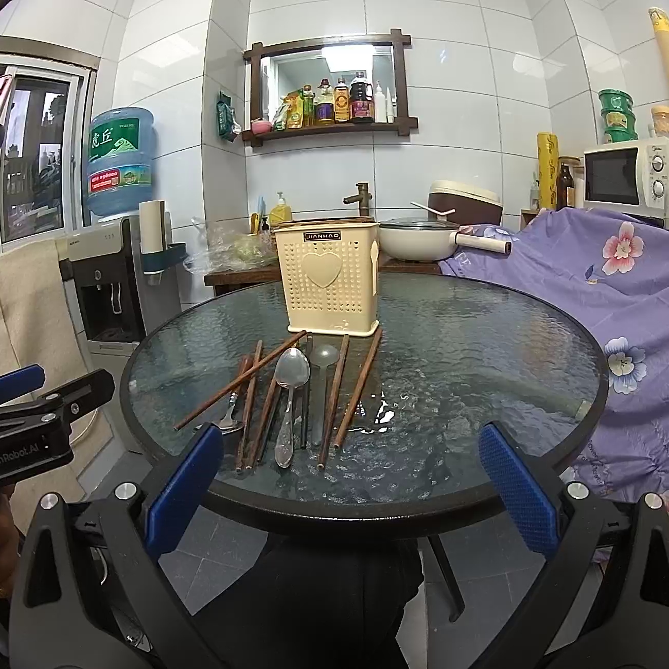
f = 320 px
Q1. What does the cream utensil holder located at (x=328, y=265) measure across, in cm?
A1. 13.6cm

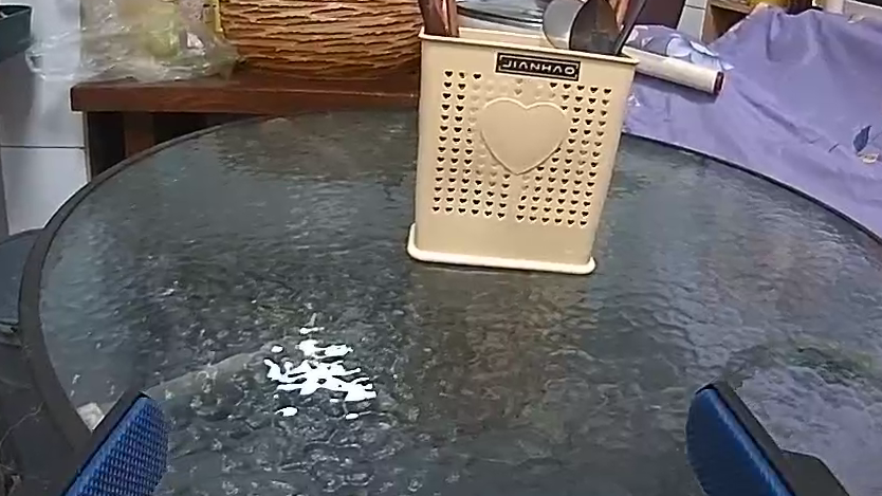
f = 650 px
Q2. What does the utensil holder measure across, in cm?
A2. 12.9cm

